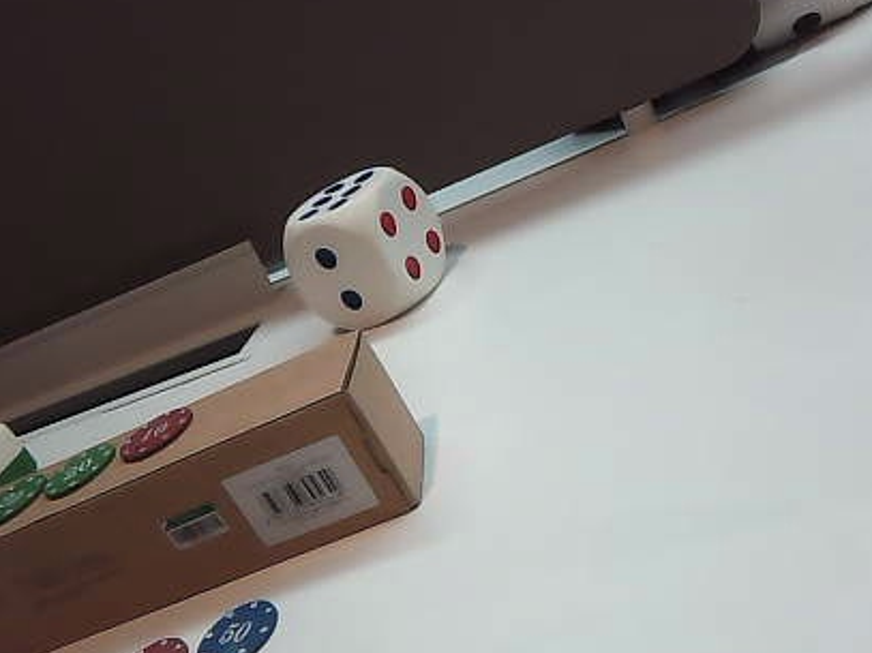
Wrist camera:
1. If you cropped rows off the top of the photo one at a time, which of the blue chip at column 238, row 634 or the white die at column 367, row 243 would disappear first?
The white die.
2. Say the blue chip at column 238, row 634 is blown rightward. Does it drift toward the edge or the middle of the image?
The middle.
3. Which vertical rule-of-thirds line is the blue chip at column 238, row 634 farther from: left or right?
Right.
